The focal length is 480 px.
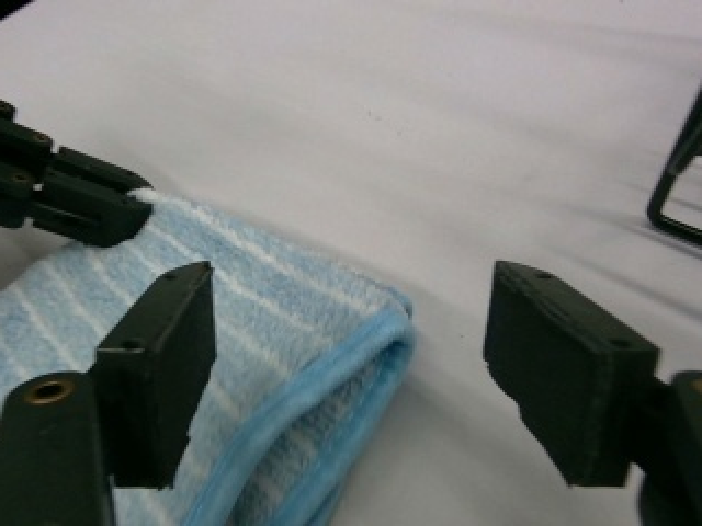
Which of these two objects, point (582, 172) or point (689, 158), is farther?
point (582, 172)

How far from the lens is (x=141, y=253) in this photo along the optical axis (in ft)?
0.59

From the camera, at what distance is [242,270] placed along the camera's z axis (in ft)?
0.56

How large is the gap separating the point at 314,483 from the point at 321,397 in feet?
0.07

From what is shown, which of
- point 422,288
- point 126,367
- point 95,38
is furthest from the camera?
point 95,38

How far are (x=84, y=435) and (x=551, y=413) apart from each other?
69 millimetres

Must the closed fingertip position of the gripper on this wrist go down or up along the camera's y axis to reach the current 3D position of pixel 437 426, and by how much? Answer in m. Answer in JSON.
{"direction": "down", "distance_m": 0.040}

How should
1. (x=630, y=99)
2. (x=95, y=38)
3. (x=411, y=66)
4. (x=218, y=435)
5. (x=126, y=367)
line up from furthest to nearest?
(x=95, y=38), (x=411, y=66), (x=630, y=99), (x=218, y=435), (x=126, y=367)

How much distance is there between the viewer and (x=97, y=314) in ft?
0.56

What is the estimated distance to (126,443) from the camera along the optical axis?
65mm

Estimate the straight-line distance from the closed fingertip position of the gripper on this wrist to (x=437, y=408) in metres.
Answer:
0.05

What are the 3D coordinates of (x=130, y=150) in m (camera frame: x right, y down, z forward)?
(-0.118, -0.061, 0.245)

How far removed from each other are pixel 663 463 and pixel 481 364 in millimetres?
82

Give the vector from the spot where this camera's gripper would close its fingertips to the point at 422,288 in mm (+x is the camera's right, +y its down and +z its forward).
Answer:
(25, 2, 54)

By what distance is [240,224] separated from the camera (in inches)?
7.18

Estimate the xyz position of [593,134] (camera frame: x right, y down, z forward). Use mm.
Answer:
(94, -50, 194)

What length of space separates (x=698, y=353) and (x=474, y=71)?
0.500ft

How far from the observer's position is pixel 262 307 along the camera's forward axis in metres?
0.16

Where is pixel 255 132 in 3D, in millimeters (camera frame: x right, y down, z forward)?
(-48, -65, 233)

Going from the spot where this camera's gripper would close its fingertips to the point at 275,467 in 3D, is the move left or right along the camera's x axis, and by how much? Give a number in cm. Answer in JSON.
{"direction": "left", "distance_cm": 2.0}

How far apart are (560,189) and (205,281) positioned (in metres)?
0.14

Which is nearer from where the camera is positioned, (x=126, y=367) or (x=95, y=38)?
(x=126, y=367)

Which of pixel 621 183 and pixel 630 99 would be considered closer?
pixel 621 183

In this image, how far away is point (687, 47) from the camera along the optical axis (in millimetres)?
214

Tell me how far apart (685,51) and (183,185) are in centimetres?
22.6

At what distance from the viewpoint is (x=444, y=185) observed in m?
0.19

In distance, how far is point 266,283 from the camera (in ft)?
0.54
